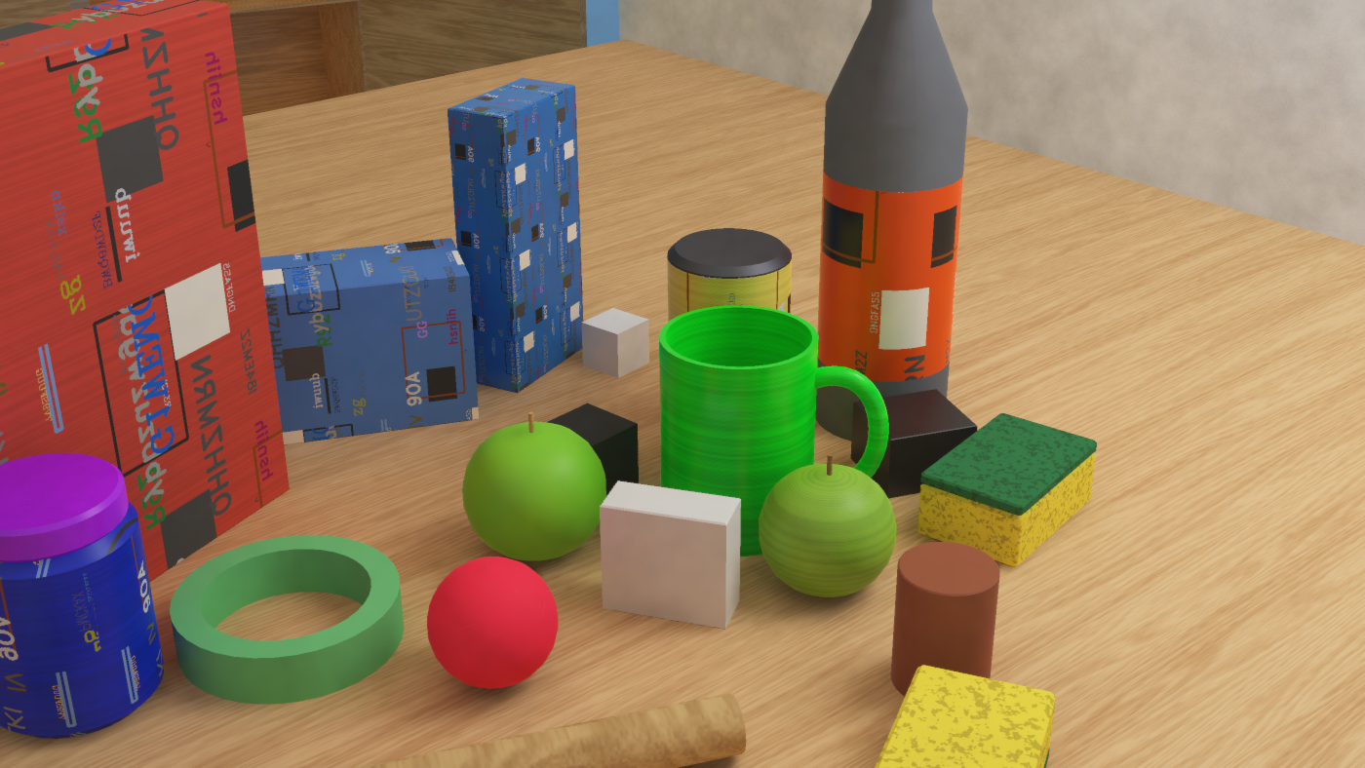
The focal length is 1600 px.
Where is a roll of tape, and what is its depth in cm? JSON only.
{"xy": [292, 659], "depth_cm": 68.3}
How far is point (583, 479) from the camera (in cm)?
77.0
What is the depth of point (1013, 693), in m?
0.642
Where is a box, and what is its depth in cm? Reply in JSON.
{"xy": [370, 339], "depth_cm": 89.7}
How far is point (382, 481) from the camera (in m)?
0.870
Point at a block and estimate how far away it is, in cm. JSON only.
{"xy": [615, 342], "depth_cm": 97.8}
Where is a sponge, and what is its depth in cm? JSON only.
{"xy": [1006, 487], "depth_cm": 78.7}
